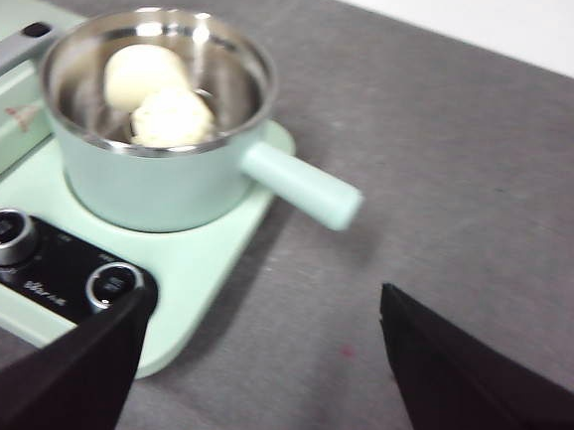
- If the jaws kept going straight ahead, would they pass within 4 centimetres of the smooth bun at x=142, y=70?
- No.
- What distance lies between the round bun at x=173, y=116 and the tips of the gripper?
- About 21.6 centimetres.
- Along the gripper's pointing direction, would the smooth bun at x=142, y=70 lie beyond a 60 centimetres advance?
- No.
